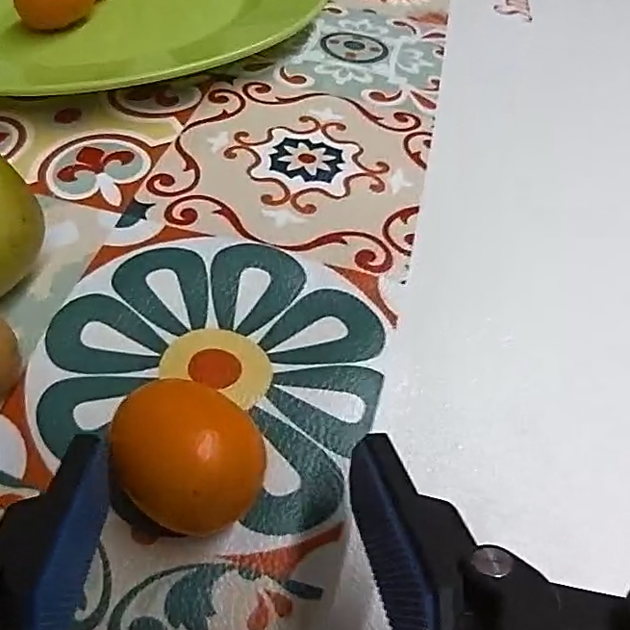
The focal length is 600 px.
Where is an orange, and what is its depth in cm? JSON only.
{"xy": [186, 452], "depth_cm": 11.1}
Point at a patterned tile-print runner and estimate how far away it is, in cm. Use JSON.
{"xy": [229, 222], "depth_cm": 18.7}
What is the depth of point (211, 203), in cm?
19.2
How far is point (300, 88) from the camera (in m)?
0.235
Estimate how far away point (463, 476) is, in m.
0.132
